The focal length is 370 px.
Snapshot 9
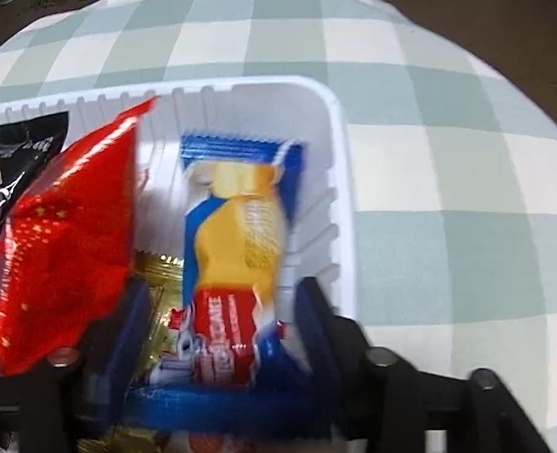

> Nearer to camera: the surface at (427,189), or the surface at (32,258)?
surface at (32,258)
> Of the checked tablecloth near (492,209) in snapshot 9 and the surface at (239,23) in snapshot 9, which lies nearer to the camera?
checked tablecloth near (492,209) in snapshot 9
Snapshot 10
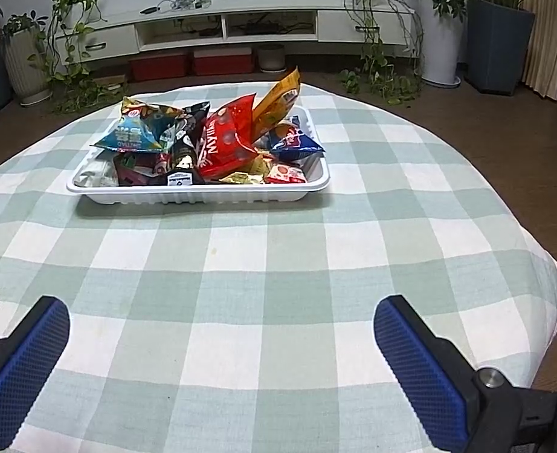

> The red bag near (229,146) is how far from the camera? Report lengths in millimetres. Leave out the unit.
368
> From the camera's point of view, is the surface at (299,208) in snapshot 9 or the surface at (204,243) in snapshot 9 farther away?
surface at (299,208) in snapshot 9
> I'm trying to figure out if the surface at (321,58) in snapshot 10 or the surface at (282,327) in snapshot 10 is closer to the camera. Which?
surface at (282,327) in snapshot 10
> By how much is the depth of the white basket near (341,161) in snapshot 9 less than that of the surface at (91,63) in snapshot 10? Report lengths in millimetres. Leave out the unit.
1589
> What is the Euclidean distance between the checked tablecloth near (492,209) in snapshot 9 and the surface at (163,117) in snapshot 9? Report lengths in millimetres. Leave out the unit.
177
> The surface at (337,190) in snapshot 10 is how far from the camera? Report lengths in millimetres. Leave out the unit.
390
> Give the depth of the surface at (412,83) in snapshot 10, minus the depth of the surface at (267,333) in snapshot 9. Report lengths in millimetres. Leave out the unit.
1710
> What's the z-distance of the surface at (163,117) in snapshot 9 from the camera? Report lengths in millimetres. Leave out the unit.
182
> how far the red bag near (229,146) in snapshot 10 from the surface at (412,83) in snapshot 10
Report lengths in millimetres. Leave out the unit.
1771
